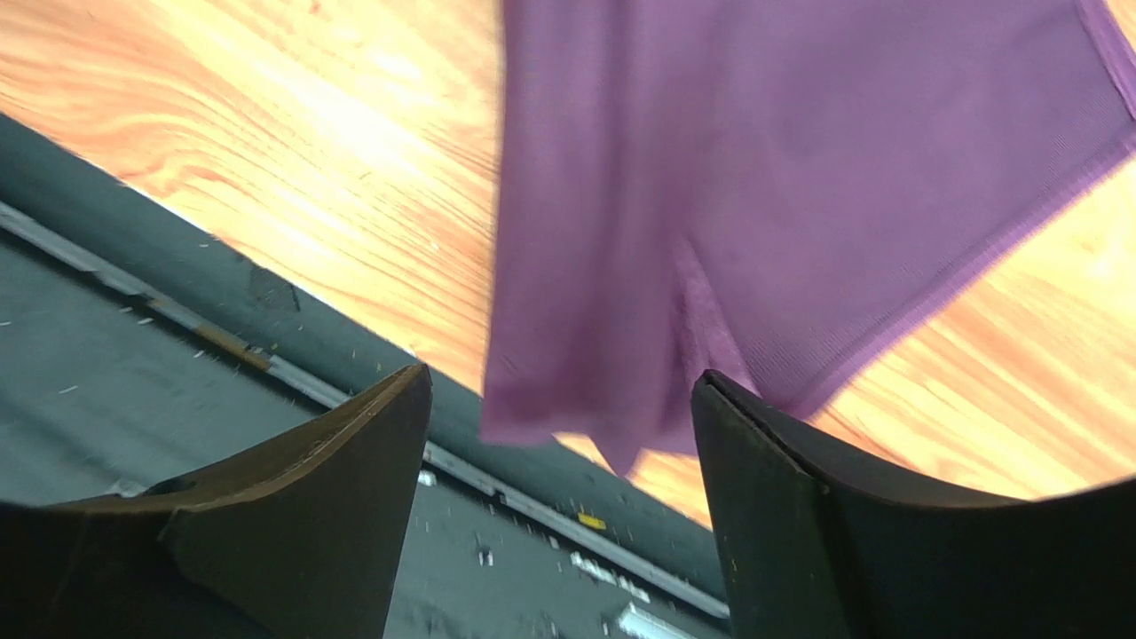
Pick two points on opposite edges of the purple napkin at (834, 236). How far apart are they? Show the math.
Real size ≈ 18.6 cm
Opposite edges: (498, 236), (1024, 236)
Size in the image = 1024 - 498 = 526 px
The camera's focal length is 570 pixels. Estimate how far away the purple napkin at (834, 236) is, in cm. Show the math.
Depth = focal length × real size / size in the image = 570 × 18.6 / 526 = 20.2 cm
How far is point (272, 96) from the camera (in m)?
0.18
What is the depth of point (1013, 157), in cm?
19.2
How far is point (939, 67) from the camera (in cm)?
18.2
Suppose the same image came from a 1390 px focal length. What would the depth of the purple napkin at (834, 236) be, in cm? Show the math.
Depth = focal length × real size / size in the image = 1390 × 18.6 / 526 = 49.2 cm
